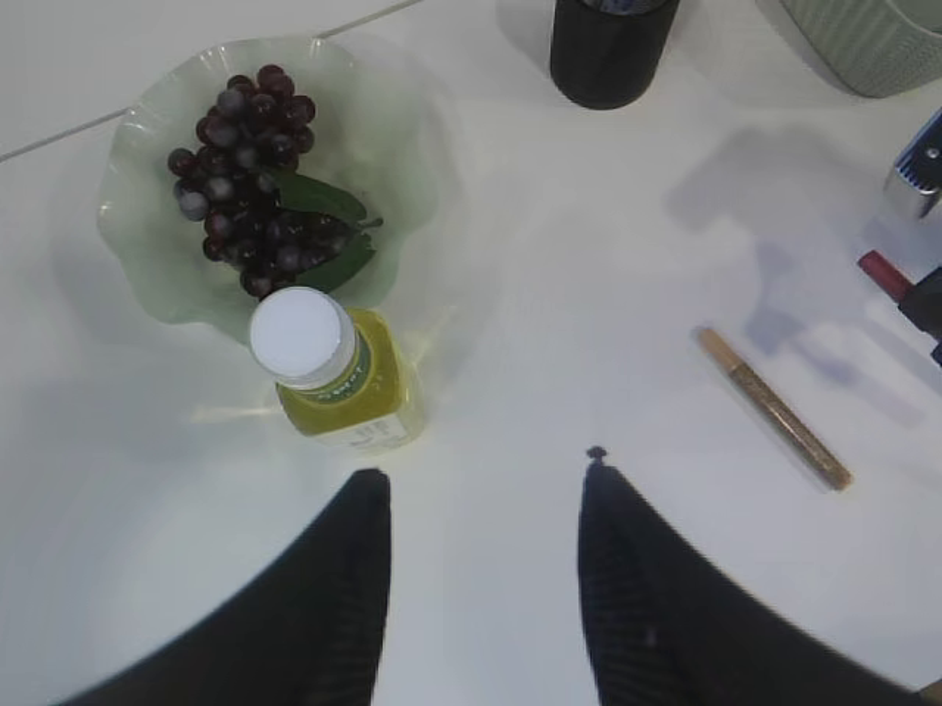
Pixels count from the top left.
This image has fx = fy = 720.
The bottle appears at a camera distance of 29.9cm.
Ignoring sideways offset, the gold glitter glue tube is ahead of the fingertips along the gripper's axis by 32.0cm.
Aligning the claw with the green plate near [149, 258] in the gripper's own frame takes 21.5cm left and 5.5cm down.
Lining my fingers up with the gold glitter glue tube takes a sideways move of 19.1cm right.
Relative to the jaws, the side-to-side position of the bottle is 6.1cm left.
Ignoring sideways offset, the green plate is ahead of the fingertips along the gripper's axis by 35.8cm.
